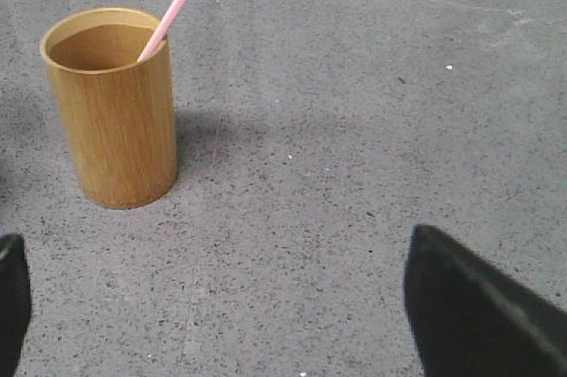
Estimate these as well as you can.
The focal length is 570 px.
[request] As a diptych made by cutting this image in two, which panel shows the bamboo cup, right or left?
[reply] left
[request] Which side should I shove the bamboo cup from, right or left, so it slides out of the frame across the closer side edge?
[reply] right
